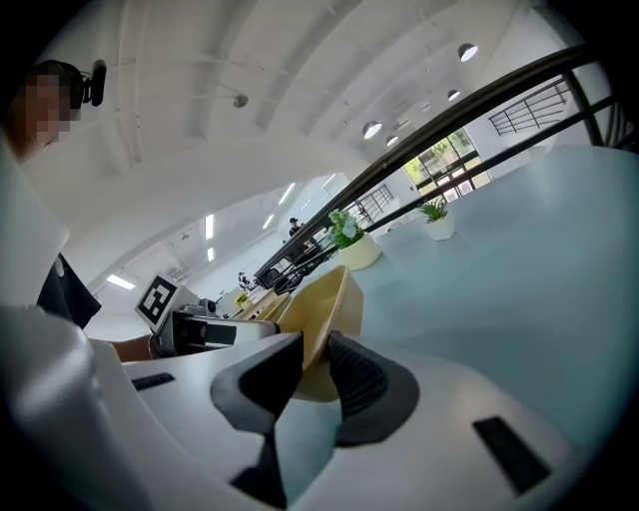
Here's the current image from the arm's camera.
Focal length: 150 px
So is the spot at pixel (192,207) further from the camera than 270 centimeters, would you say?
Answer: Nope
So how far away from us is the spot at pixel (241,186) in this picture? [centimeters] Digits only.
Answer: 212
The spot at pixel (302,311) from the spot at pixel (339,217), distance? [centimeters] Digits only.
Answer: 32
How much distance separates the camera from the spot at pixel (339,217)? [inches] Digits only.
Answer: 17
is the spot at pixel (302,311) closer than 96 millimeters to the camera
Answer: Nope
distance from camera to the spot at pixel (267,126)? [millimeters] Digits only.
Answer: 2622
